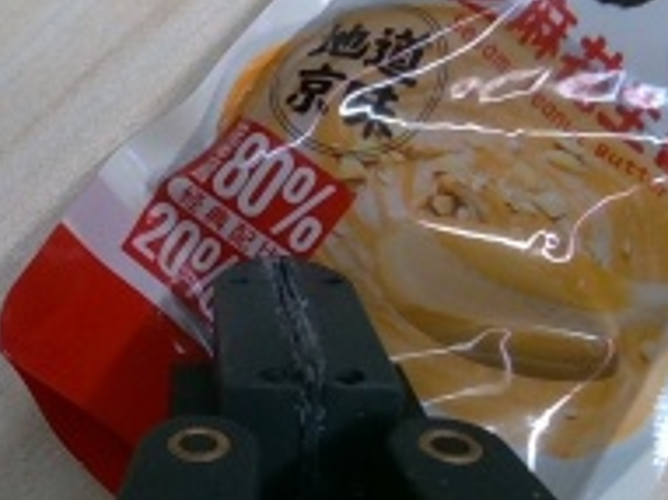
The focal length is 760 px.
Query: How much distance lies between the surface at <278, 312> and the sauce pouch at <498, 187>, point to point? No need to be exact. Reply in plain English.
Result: ~4 cm
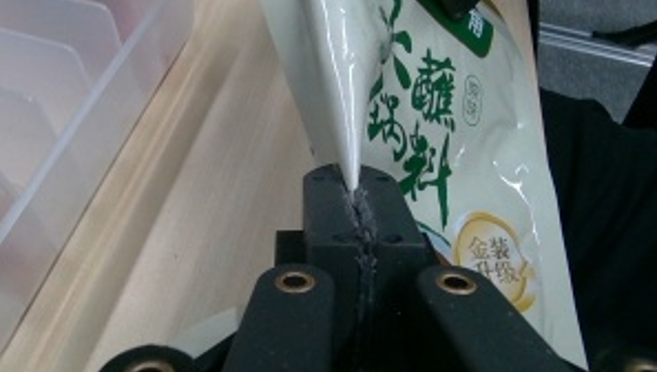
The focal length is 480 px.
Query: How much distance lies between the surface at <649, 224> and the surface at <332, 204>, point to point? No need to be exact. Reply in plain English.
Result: ~30 cm
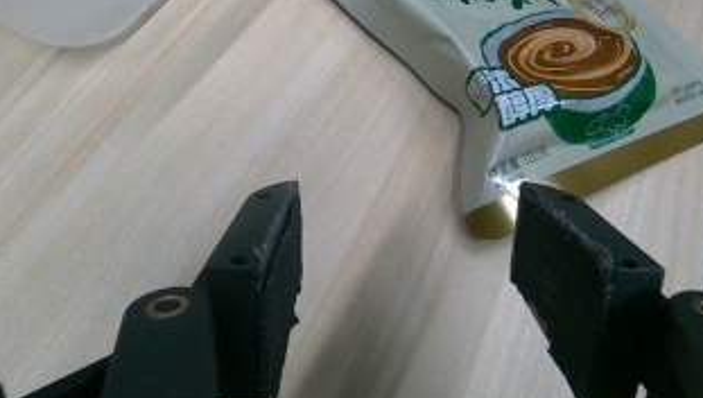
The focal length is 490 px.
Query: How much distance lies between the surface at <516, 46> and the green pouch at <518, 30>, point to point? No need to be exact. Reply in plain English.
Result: ~1 cm
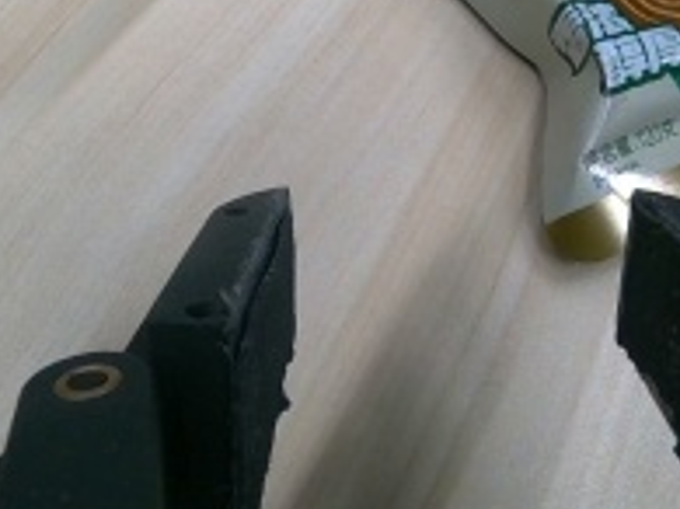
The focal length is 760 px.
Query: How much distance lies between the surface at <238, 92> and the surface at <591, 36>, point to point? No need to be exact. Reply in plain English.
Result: ~7 cm
